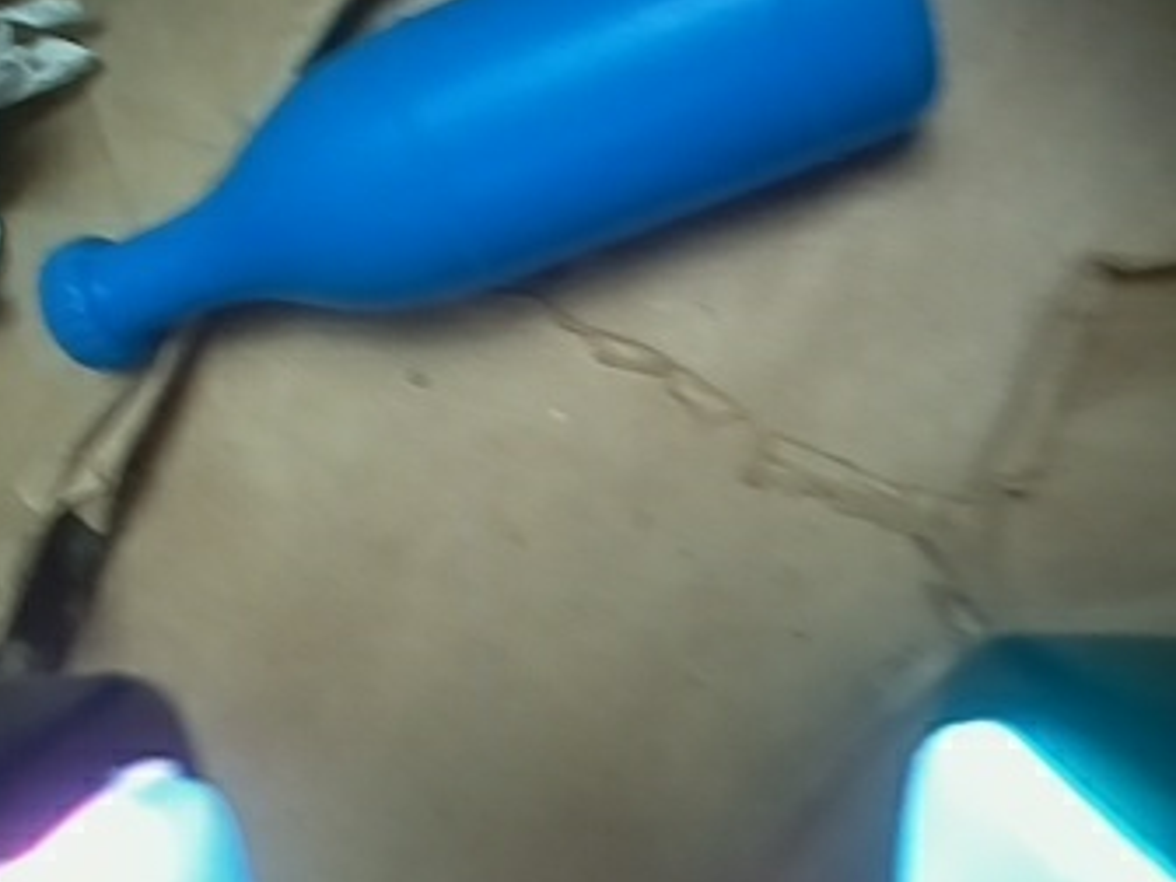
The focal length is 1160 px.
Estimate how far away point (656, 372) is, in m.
0.149
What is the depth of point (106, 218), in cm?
16.5
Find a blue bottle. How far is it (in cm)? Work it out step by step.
Position in the image: (736, 40)
Endpoints: (429, 12), (533, 272)
Span in pixels = √((533 - 429)² + (272 - 12)²) = 280 px
Actual span ≈ 3.1 cm
Distance = focal length · actual span / span in pixels = 1160 · 3.1 / 280 = 12.8 cm
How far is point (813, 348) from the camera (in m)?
0.144
